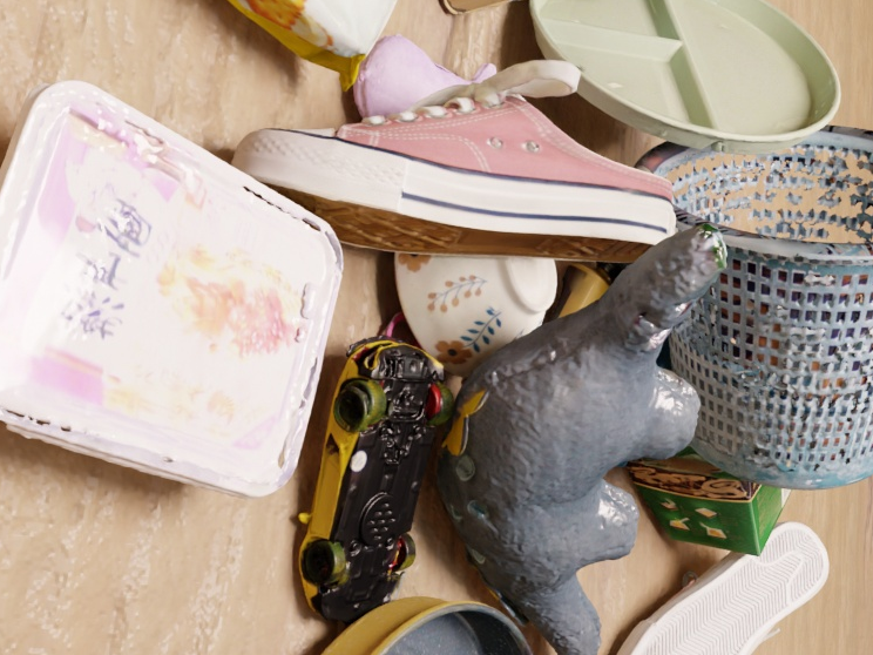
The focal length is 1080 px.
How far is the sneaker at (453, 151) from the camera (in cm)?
56.9
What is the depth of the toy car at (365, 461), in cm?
57.9
